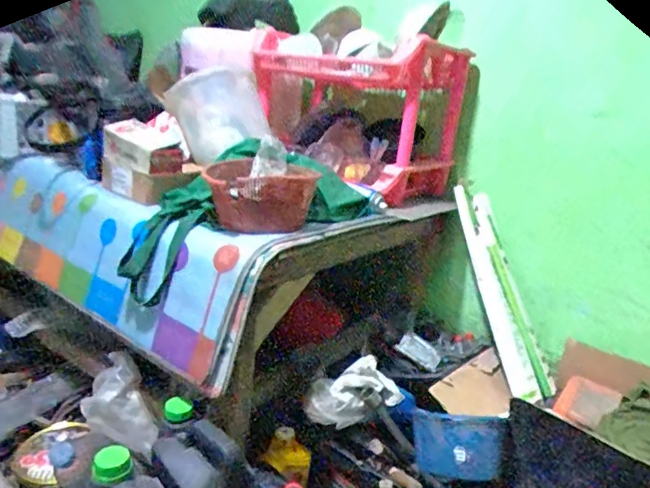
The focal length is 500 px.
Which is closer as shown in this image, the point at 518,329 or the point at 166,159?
the point at 166,159

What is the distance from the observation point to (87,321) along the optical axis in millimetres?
1194

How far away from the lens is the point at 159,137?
1072mm

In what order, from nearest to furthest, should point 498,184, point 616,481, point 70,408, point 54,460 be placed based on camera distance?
point 54,460, point 616,481, point 70,408, point 498,184

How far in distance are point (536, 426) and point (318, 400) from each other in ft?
1.24

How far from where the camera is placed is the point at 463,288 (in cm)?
130.8

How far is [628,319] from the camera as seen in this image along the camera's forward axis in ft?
3.47

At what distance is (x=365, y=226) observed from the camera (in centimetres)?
97.2

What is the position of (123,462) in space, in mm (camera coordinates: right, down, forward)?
(-281, 304, 699)

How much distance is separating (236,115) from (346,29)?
332mm

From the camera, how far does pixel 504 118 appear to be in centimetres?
118.0

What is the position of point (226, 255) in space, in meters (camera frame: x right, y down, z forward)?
(-0.155, 0.017, 0.790)

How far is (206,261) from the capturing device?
2.658ft

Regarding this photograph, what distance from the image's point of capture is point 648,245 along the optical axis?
1.02m

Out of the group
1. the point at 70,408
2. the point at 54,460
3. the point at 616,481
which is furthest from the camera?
the point at 70,408

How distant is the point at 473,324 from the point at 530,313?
0.20 metres

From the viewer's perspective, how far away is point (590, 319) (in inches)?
42.97

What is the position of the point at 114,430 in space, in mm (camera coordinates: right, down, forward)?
(-386, 343, 922)

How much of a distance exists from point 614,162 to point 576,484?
635 mm

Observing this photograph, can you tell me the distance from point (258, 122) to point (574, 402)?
3.026 feet

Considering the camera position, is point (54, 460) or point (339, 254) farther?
point (339, 254)

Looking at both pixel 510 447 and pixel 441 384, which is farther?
pixel 441 384

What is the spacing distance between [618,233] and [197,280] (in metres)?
0.85
